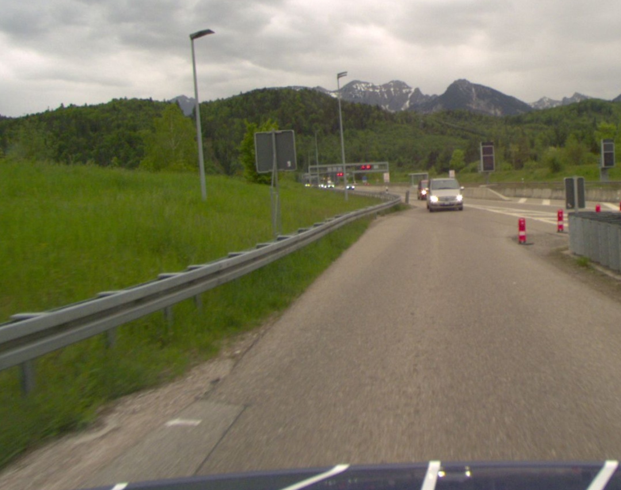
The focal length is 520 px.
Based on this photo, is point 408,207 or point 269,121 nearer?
point 408,207

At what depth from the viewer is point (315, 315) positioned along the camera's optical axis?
7.56 meters

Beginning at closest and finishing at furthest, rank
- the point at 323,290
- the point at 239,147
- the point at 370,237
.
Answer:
the point at 323,290, the point at 370,237, the point at 239,147

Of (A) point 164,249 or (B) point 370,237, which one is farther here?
(B) point 370,237

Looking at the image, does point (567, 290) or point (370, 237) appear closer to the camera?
point (567, 290)

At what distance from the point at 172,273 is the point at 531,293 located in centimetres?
559

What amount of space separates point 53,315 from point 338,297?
3.72 metres

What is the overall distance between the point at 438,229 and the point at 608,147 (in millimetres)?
45126

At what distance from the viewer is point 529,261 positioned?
1116 centimetres

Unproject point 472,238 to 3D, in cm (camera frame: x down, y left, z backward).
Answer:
(-18, -527, -1611)

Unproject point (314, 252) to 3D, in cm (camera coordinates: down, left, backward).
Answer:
(16, -23, -1289)

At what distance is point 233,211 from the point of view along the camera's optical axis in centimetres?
1887

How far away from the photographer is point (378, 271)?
1098cm

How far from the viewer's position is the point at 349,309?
774 centimetres

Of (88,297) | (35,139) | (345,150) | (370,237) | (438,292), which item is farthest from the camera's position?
(345,150)

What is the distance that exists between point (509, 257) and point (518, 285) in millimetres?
3559

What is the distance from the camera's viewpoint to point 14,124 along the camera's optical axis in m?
31.3

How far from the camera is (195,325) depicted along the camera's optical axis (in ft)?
22.1

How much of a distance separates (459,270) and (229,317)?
5115 millimetres

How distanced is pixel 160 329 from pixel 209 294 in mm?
663

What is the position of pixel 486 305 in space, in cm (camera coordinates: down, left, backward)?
(89, -260, -734)

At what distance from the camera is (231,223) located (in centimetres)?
1647

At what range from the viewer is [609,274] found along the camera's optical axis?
865 centimetres
